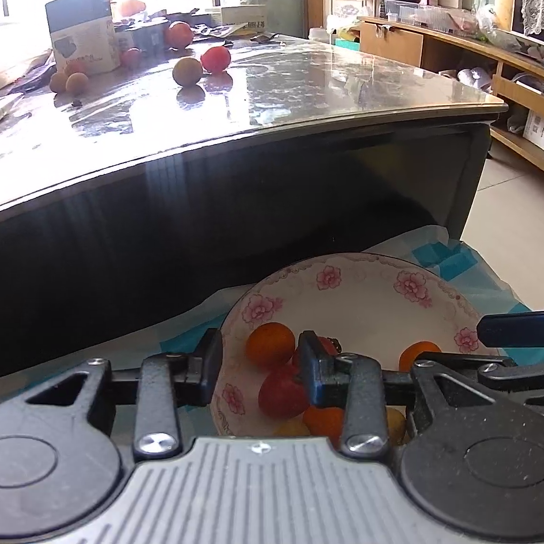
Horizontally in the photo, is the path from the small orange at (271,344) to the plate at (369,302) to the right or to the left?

right

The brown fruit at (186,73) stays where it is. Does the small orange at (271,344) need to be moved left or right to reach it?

left

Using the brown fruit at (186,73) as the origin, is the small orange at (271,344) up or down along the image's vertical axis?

down

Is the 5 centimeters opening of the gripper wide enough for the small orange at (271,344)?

yes

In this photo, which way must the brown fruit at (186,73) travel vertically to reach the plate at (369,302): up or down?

down

